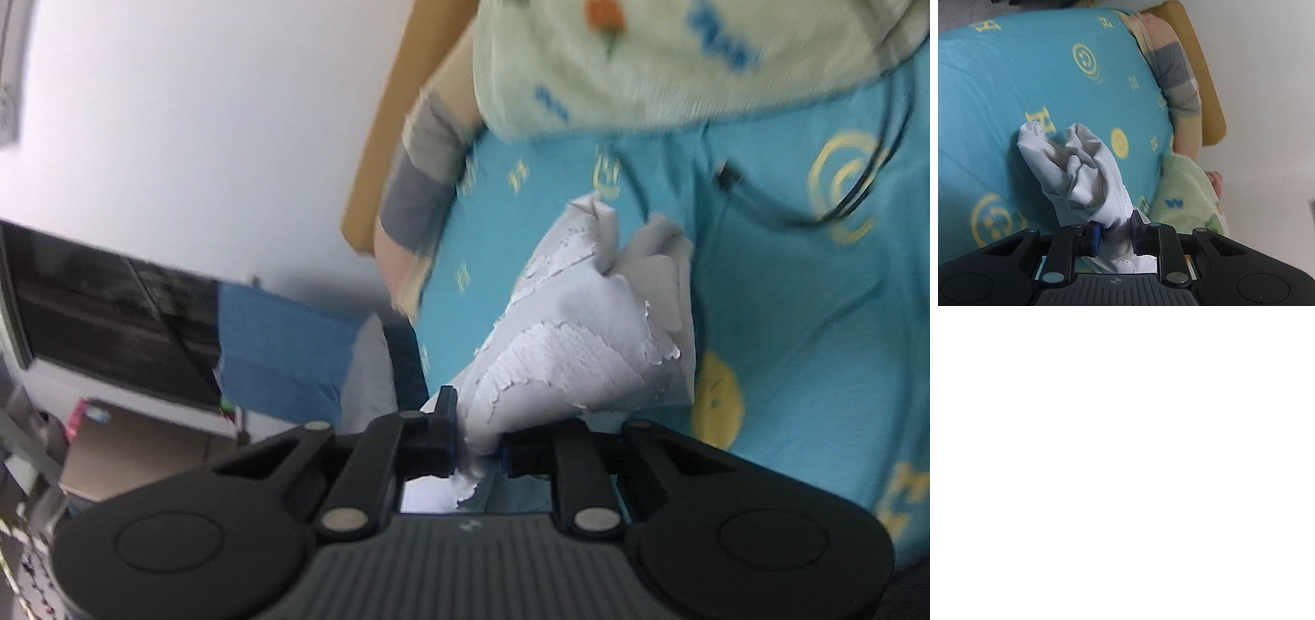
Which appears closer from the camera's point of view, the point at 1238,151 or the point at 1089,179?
the point at 1089,179

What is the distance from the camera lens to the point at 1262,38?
0.839 meters

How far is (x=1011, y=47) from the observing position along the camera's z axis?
0.261 meters

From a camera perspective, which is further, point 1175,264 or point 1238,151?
point 1238,151

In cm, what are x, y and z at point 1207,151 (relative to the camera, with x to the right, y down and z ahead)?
(53.0, -1.7, 132.3)

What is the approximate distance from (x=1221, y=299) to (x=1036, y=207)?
270 mm

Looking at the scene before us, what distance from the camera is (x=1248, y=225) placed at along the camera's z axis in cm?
100.5

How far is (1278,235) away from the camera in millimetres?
845

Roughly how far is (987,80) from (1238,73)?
1.178 metres

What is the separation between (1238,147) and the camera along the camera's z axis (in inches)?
48.26

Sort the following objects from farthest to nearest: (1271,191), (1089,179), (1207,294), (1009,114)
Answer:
(1271,191) > (1009,114) > (1089,179) > (1207,294)

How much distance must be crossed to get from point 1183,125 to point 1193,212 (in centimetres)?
38.2

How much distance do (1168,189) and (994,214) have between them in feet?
1.560

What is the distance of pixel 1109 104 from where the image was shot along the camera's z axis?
1.550 feet

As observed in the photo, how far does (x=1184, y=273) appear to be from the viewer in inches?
2.39

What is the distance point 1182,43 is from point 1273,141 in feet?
2.698

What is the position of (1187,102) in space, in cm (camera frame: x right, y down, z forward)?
(24.0, -19.9, 79.8)

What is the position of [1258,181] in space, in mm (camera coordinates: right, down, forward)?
(914, 183, 1242)

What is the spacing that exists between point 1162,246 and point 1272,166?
1468 mm

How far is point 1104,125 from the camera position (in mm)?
441

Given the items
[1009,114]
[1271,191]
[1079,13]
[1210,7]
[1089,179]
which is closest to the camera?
[1089,179]

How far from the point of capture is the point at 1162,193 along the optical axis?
594mm

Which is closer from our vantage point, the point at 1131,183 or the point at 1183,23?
the point at 1131,183
